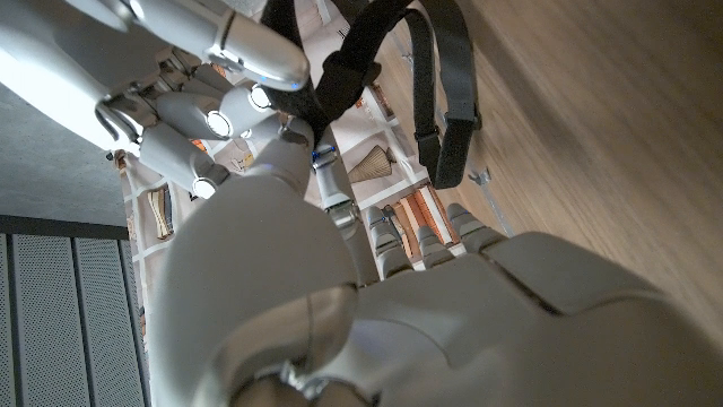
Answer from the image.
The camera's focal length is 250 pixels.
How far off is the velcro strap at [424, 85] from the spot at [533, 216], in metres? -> 0.161 metres
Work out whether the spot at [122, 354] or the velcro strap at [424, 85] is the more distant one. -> the spot at [122, 354]
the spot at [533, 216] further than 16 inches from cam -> no
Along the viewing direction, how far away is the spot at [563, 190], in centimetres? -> 16.4 centimetres
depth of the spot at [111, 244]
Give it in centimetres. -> 136.3 centimetres
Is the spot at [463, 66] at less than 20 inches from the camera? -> yes
